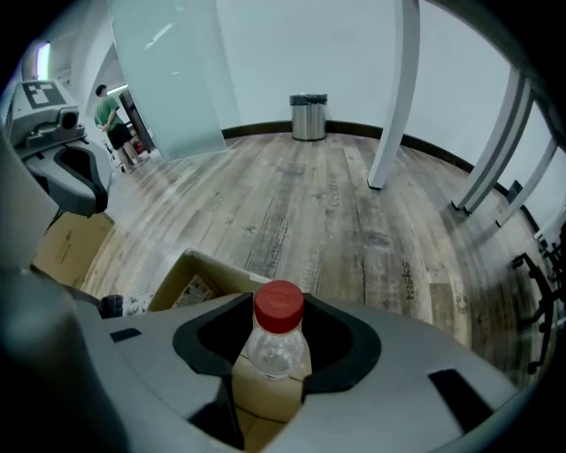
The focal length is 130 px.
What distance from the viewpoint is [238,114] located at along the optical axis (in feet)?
2.99

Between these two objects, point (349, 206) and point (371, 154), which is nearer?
point (349, 206)

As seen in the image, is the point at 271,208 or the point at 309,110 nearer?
the point at 271,208

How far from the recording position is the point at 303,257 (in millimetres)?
328

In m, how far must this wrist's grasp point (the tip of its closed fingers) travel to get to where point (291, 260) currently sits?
0.22

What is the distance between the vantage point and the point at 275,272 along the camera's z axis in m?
0.31

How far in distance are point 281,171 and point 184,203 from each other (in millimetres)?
473

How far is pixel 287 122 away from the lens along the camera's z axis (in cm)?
89.9

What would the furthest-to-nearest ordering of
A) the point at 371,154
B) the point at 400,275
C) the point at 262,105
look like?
the point at 262,105 > the point at 371,154 > the point at 400,275

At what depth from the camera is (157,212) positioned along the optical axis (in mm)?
534

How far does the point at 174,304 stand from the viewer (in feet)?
0.57

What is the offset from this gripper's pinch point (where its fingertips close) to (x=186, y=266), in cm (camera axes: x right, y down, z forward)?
(-14.9, 1.2, 8.1)

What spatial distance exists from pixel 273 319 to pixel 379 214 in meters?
0.45

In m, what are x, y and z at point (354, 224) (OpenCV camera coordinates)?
(0.214, -0.007, 0.367)

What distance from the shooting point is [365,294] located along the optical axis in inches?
9.95

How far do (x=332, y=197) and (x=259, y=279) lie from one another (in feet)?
1.28

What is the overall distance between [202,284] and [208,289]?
0.02 metres

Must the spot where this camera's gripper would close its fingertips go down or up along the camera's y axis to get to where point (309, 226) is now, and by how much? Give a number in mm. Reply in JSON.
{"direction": "up", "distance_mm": 55}

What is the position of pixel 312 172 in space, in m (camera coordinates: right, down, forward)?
(0.134, -0.238, 0.550)

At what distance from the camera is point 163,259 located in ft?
1.20

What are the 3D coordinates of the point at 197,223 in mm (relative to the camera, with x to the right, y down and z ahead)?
(-307, -12, 444)

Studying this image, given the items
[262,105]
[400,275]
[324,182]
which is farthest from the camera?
[262,105]

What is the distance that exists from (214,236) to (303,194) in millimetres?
334

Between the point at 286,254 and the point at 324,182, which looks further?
the point at 324,182

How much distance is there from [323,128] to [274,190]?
638mm

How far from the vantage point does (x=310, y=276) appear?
296mm

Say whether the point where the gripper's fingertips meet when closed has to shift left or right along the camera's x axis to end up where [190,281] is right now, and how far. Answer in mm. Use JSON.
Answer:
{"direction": "left", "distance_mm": 152}
